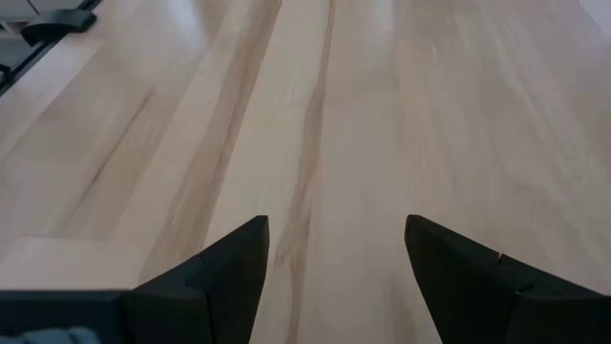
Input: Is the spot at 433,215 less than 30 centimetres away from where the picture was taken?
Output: yes
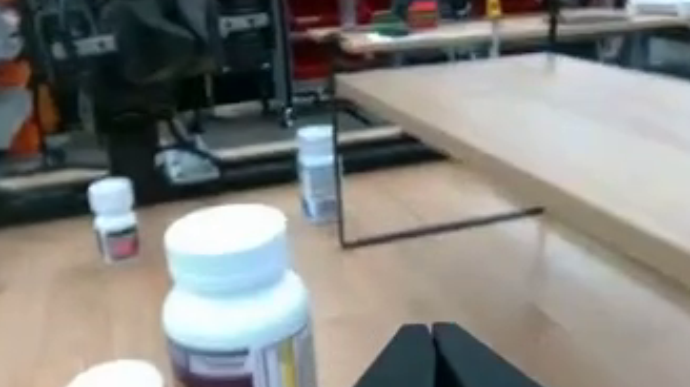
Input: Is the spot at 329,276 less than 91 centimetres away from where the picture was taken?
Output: yes
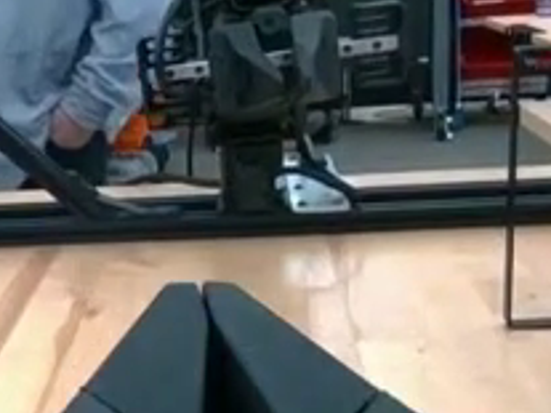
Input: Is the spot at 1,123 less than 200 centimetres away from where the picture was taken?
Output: yes
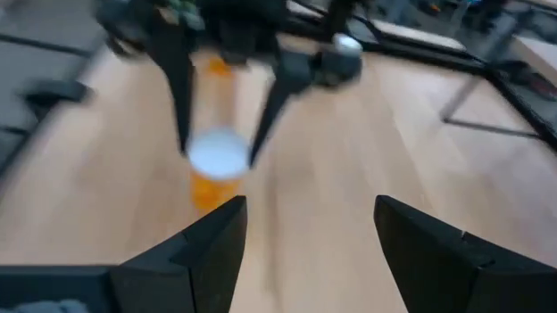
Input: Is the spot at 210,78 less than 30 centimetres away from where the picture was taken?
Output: no
